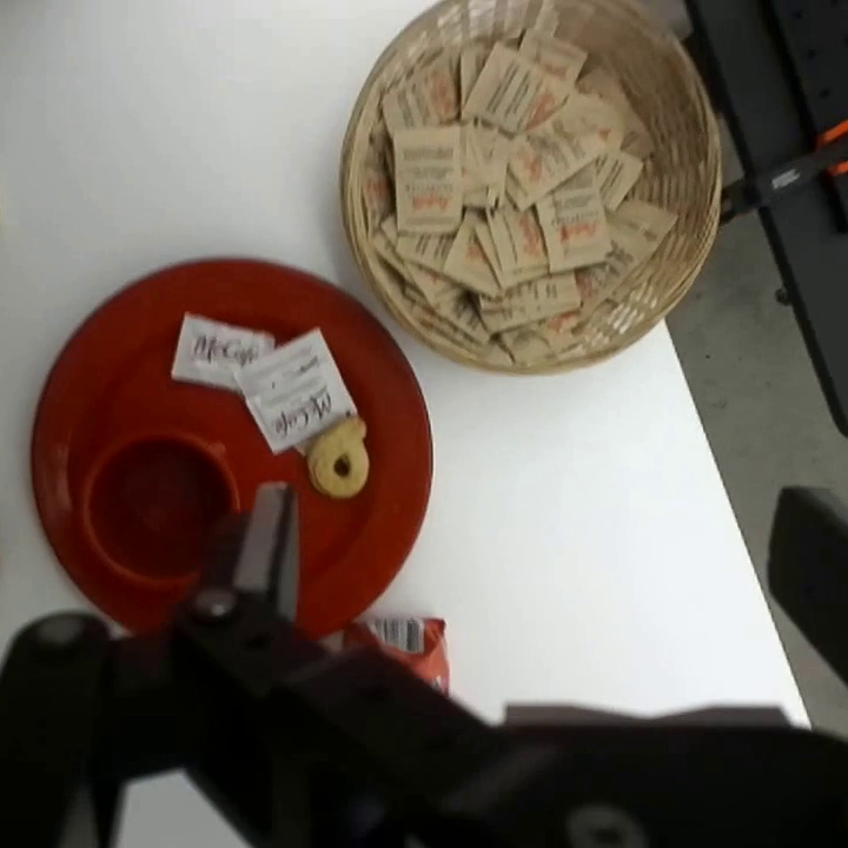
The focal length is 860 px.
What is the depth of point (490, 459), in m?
0.602
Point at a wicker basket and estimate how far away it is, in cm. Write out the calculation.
Pixel: (635, 48)
Endpoints: (342, 186), (720, 186)
Size in the image = 720 - 342 = 378 px
True size ~ 23.8 cm
Distance = focal length * true size / size in the image = 860 * 23.8 / 378 = 54.1 cm
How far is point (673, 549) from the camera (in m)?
0.613
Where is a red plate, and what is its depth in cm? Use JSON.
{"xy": [154, 431], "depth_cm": 51.1}
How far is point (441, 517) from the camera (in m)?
0.603
